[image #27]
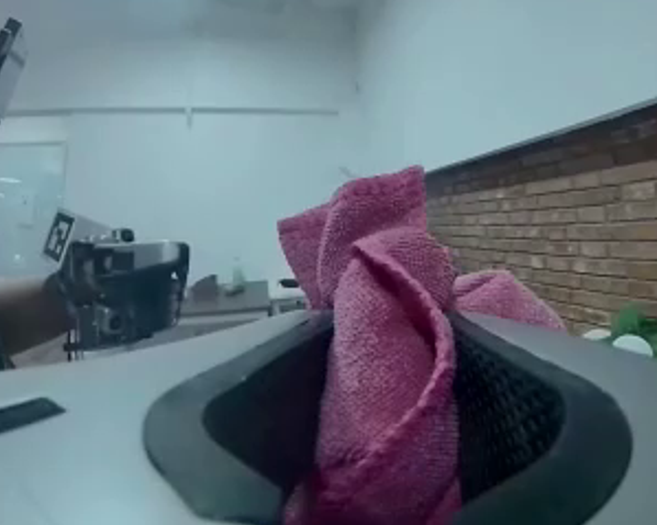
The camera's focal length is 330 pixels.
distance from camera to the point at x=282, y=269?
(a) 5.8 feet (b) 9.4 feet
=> b
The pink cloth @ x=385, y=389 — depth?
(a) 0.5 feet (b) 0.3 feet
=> b
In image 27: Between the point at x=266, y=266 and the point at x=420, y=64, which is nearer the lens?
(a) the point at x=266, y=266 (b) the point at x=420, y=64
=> b
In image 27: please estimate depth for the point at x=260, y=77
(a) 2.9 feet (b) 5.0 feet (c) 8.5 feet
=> c
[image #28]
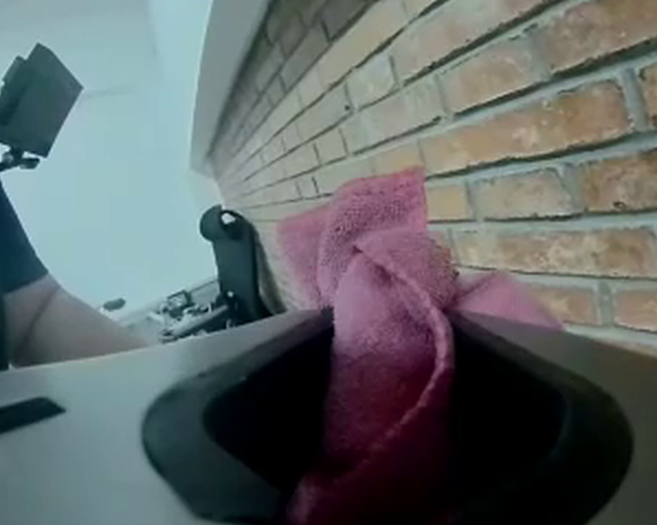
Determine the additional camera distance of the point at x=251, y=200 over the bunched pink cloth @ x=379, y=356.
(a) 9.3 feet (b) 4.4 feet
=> b
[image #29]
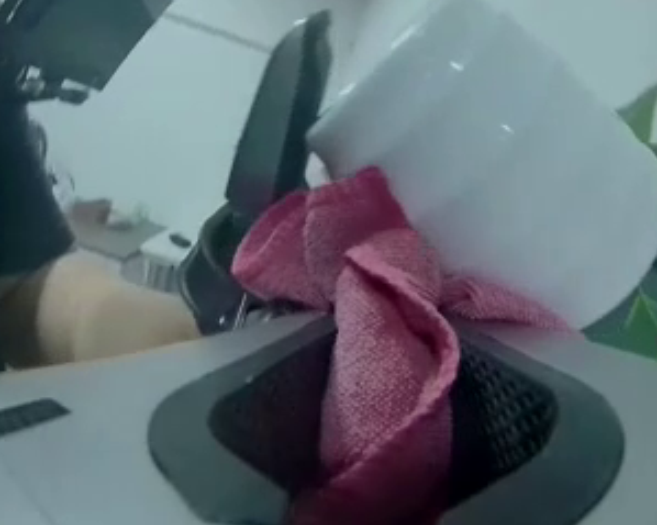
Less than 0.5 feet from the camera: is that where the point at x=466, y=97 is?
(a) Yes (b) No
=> a
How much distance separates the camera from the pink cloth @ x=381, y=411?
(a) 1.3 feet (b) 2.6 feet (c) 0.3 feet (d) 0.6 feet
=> c
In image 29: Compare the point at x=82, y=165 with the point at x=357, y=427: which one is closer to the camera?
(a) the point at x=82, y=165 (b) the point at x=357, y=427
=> b
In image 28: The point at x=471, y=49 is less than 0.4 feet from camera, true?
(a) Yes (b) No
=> b
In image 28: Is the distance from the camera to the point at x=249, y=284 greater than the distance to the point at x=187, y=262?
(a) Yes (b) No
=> b
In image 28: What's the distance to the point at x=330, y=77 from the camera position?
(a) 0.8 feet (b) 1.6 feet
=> b
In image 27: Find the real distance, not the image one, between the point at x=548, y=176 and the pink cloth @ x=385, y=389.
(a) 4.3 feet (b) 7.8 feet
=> a
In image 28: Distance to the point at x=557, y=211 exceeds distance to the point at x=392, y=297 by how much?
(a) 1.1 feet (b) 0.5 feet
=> b
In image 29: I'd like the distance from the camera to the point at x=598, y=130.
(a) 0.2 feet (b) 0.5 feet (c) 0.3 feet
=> c
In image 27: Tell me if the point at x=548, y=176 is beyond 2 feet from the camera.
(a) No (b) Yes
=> b
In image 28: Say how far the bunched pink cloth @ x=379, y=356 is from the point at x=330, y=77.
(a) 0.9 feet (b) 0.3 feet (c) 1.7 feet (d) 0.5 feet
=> c
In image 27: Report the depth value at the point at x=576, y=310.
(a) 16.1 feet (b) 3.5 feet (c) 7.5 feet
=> b
